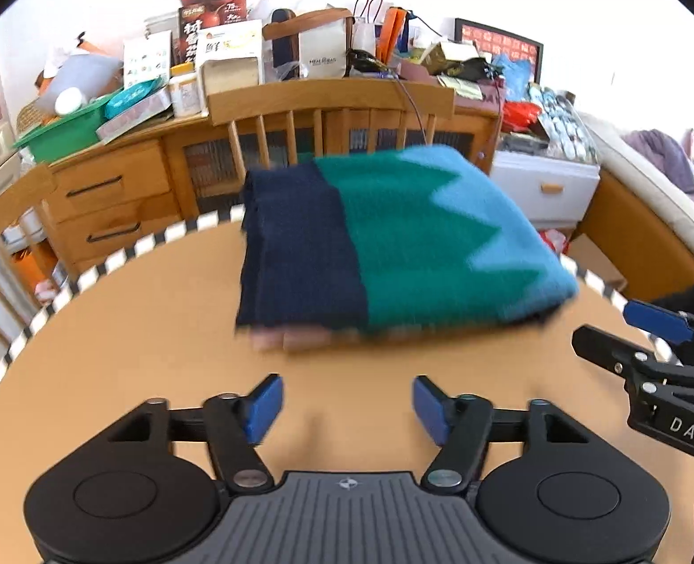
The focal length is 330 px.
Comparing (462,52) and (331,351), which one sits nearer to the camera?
(331,351)

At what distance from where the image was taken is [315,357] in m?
0.263

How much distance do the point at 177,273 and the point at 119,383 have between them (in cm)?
13.9

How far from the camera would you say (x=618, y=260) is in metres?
0.917

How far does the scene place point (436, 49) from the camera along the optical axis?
24.66 inches

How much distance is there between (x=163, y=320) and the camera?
0.287 metres

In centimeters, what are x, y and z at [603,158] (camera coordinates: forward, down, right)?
(91.7, -47.6, 94.6)

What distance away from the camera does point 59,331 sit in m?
0.270

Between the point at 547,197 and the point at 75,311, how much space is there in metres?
1.182

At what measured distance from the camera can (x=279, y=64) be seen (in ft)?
1.940

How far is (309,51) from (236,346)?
0.628 metres

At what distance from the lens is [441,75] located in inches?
24.44

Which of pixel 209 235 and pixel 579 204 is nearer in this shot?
pixel 209 235

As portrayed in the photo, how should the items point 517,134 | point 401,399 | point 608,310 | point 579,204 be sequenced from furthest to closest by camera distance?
point 579,204 > point 517,134 > point 608,310 > point 401,399

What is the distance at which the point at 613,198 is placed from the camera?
89.3cm

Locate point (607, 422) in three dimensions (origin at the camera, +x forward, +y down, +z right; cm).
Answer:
(20.7, 11.7, 22.6)

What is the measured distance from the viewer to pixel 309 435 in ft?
0.706

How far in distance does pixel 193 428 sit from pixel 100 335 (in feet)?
0.906

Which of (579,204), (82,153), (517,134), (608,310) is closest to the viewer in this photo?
(608,310)

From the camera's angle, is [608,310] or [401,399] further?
[608,310]

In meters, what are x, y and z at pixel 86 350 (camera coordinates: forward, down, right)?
(0.256, 0.063, -0.260)

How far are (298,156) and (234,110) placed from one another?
17.9 centimetres

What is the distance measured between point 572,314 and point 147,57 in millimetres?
952
